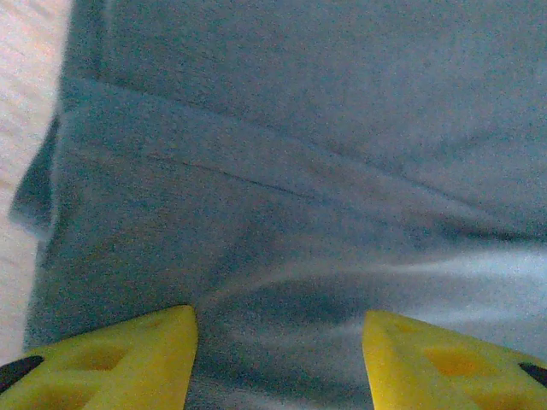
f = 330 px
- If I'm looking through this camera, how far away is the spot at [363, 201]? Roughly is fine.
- 0.10 m
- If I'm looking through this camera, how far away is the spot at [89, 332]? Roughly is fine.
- 0.08 m
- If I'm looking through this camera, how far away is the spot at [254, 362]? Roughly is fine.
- 0.10 m
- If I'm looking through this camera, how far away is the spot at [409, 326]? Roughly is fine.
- 0.08 m
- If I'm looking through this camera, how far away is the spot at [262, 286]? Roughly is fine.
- 0.10 m
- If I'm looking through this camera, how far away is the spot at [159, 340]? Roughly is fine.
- 0.07 m
